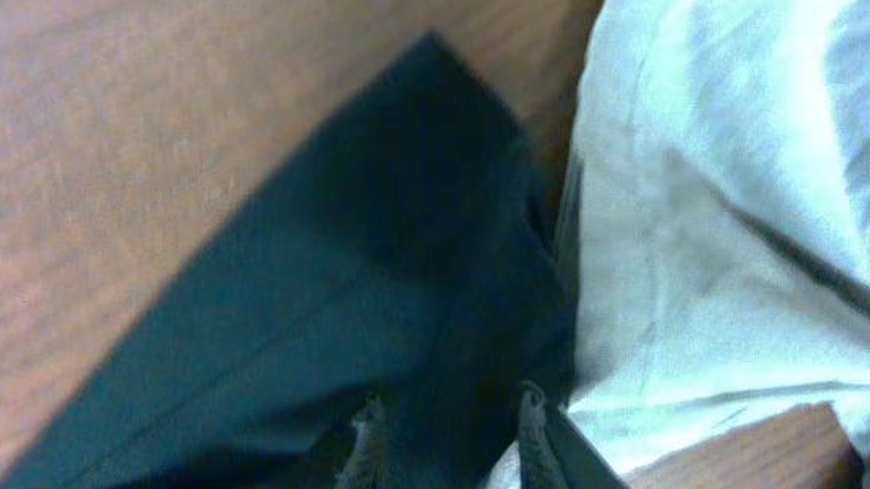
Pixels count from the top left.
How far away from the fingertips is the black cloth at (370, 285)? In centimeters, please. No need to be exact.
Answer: approx. 7cm
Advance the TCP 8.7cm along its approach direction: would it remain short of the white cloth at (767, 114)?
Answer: no
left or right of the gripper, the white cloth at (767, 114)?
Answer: right
